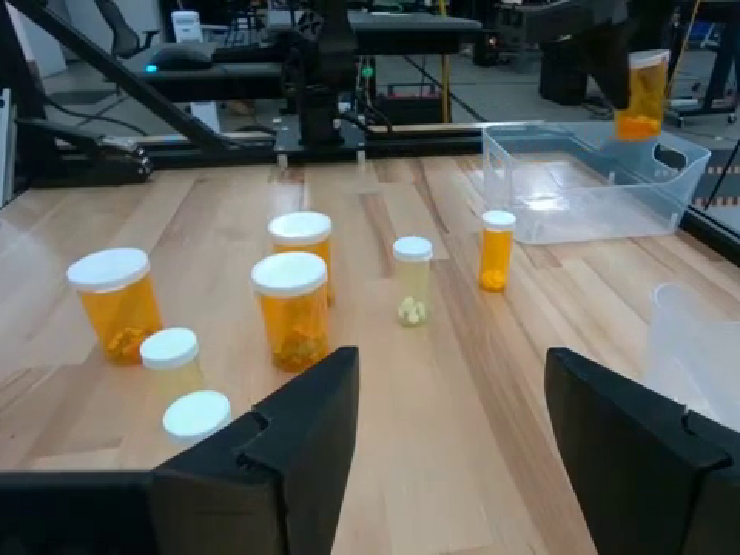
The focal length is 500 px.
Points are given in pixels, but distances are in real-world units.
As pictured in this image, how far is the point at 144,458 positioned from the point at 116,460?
0.015m

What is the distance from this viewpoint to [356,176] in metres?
0.668

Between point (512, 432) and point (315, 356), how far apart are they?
0.444 ft

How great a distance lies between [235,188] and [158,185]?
10.2 centimetres

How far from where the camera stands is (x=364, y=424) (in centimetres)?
29.2

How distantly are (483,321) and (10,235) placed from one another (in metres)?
0.489

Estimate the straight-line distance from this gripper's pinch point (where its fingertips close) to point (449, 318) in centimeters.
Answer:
27.5

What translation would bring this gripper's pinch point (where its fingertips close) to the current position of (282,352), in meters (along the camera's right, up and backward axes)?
(-0.076, -0.030, -0.222)

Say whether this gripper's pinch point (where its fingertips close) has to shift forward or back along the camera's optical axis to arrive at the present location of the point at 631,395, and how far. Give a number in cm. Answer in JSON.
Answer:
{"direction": "back", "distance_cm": 3.1}

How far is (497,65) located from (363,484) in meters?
5.591

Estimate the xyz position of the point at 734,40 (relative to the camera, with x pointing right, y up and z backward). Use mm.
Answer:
(2948, 1916, -3764)

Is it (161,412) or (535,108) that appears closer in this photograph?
(161,412)

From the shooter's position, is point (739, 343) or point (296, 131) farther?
point (296, 131)

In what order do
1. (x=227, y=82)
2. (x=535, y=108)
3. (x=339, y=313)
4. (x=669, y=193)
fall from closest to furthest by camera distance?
(x=339, y=313)
(x=669, y=193)
(x=227, y=82)
(x=535, y=108)

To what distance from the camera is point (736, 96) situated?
3.926 m

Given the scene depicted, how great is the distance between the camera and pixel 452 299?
0.400 metres

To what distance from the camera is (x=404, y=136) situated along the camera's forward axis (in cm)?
75.7

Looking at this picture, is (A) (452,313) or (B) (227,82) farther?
(B) (227,82)

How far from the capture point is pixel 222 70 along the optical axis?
1045 mm

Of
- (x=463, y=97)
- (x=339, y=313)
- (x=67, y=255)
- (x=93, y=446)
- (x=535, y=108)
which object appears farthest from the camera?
(x=463, y=97)

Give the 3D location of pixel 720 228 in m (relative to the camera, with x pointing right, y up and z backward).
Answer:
(0.336, 0.047, -0.448)

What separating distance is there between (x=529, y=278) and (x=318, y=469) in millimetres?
380

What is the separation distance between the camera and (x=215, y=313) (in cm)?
39.9

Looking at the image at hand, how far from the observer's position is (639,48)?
408 millimetres

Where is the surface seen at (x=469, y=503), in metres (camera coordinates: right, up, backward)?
(0.050, -0.112, -0.243)

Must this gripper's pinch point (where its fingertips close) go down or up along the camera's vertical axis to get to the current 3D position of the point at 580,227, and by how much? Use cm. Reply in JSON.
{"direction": "up", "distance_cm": 6.8}

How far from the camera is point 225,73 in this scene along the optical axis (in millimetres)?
1039
